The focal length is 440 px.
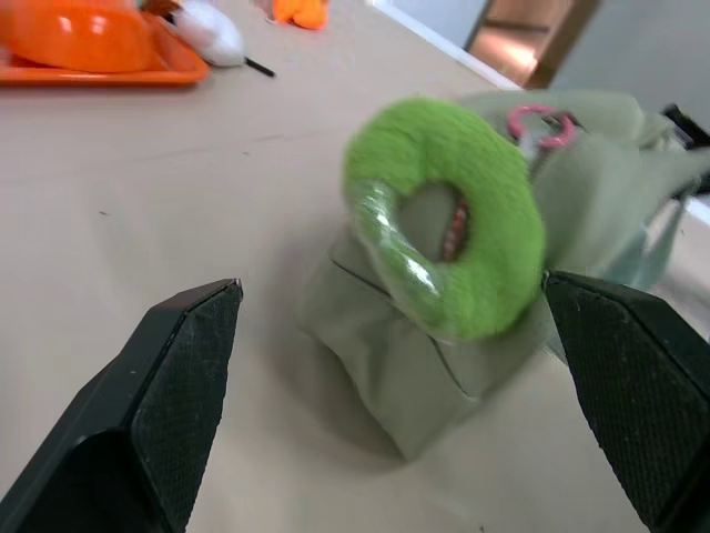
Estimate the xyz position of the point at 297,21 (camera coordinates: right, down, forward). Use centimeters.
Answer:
(-8.6, -33.7, 59.3)

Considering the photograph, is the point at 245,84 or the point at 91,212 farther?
the point at 245,84

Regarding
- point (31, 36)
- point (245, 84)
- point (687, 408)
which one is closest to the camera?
point (687, 408)

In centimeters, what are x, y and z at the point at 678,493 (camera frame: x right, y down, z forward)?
(4.6, 3.3, 6.1)

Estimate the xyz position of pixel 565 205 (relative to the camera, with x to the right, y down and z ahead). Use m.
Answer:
(0.071, -0.021, 0.149)

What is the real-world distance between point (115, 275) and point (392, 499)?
17.9cm

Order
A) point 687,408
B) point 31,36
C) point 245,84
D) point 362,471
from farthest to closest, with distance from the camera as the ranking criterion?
point 245,84 → point 31,36 → point 362,471 → point 687,408

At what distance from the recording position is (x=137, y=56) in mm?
355

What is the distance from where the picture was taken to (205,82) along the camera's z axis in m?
0.410

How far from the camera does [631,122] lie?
182mm

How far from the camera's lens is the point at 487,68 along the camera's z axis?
79.4cm

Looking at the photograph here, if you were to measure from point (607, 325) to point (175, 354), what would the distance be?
0.245ft

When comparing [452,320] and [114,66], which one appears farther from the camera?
[114,66]

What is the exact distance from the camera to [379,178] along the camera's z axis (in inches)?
5.73

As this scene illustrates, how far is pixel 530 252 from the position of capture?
140 millimetres

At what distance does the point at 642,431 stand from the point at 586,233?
0.092 metres

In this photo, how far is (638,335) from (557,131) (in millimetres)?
113

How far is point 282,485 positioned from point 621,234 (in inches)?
6.56

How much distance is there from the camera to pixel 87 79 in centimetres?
32.9

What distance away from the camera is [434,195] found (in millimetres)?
148

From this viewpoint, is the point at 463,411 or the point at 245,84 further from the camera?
the point at 245,84

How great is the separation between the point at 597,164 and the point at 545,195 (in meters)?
0.020

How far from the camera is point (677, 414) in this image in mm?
61
